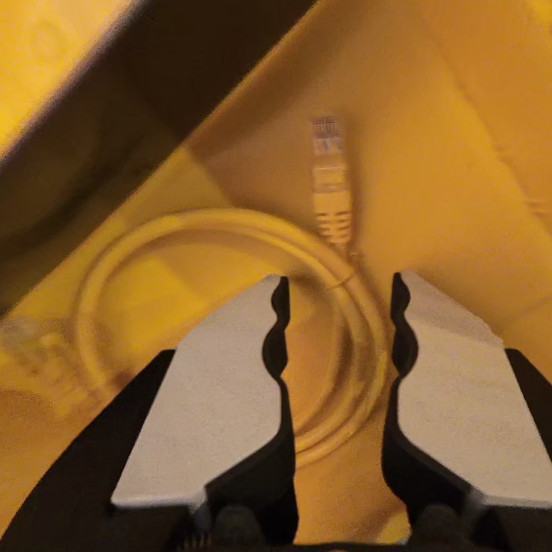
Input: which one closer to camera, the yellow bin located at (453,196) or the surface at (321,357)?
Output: yellow bin located at (453,196)
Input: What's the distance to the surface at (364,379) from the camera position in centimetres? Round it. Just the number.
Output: 15
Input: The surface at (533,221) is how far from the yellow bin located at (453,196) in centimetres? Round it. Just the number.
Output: 3
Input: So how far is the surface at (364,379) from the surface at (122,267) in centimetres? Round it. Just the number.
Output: 10
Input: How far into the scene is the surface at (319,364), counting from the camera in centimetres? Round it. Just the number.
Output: 16
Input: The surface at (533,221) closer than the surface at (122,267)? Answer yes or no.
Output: yes
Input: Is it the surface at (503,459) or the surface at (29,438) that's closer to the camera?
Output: surface at (503,459)
